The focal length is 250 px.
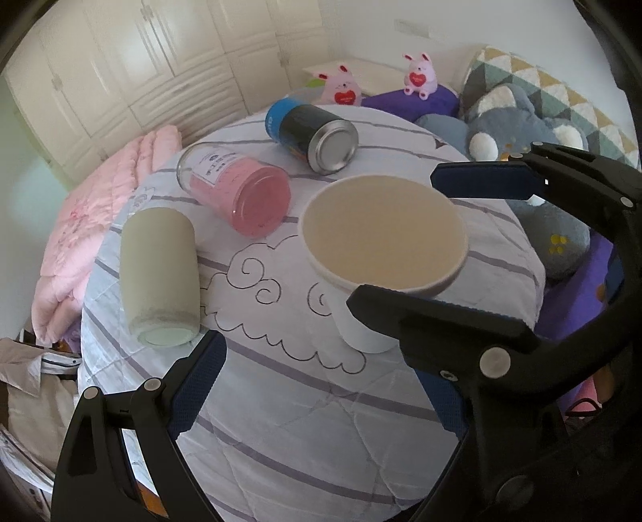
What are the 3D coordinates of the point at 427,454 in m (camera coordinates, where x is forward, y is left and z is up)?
(0.110, -0.071, -0.121)

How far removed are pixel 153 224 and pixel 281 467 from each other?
0.207m

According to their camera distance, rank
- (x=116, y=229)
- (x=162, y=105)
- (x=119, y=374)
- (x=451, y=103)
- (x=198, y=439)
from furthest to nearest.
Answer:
(x=162, y=105)
(x=451, y=103)
(x=116, y=229)
(x=119, y=374)
(x=198, y=439)

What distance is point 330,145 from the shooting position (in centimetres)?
22.3

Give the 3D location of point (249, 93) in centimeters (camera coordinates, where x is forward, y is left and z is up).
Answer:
(150.9, 50.5, 129.7)

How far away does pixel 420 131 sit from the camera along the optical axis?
0.277 meters

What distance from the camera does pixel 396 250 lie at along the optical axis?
0.288ft

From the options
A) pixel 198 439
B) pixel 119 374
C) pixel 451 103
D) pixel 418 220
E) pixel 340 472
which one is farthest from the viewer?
pixel 451 103

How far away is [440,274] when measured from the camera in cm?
7.6

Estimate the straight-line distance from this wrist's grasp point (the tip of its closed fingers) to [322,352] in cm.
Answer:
4.1

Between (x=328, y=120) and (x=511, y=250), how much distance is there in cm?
21.0

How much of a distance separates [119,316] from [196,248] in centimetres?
12.6

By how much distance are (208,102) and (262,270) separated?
73.28 inches

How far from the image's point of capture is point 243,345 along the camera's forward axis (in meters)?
0.174

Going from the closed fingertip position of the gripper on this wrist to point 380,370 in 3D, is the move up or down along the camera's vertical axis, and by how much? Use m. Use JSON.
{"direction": "down", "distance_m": 0.035}

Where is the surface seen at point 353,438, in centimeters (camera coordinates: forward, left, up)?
(12.7, -2.4, -11.0)

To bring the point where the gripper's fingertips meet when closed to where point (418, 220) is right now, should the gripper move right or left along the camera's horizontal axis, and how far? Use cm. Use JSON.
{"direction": "right", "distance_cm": 4.1}

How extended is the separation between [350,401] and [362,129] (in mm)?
306

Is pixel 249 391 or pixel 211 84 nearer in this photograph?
pixel 249 391

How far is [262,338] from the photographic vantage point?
174 mm

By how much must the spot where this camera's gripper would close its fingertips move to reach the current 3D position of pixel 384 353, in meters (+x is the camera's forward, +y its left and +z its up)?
(0.023, -0.046, -0.025)

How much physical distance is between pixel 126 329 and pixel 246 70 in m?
1.909

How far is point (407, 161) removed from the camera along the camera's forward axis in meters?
0.244

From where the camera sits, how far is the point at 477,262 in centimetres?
17.0

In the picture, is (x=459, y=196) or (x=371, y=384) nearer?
(x=459, y=196)

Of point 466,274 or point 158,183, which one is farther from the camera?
point 158,183

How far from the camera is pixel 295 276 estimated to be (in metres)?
0.197
